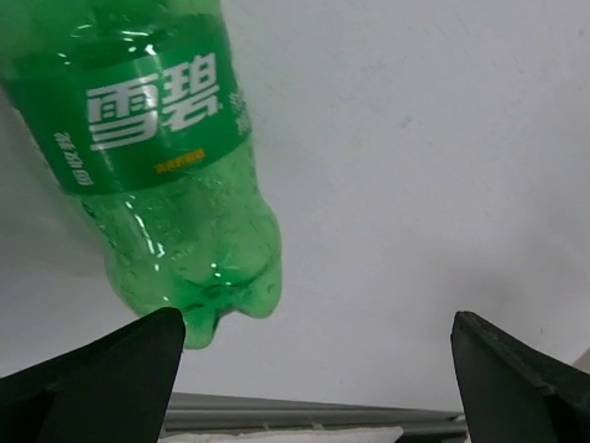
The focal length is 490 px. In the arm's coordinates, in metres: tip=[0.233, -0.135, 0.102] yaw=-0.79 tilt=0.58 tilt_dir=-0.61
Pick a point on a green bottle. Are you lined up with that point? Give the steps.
Green bottle: at (109, 56)
Going straight down, the gripper lands at: (259, 249)
Offset right in the picture ≈ -0.029 m
Offset up in the picture ≈ 0.073 m
Picture right, in the arm's axes = (cos(yaw), sin(yaw)) = (cos(-0.79), sin(-0.79)) = (0.704, -0.710)
Picture up, in the arm's axes = (-sin(yaw), cos(yaw)) = (0.710, 0.704)
Move = offset right · picture right + offset up · picture up = -0.029 · (0.704, -0.710) + 0.073 · (0.710, 0.704) = (0.031, 0.072) m
Target = tip + move = (0.233, -0.135) + (0.031, 0.072) = (0.264, -0.063) m
Distance to move = √(0.031² + 0.072²) = 0.078 m
Lined up (within 0.02 m)? 0.078 ≥ 0.02, so no
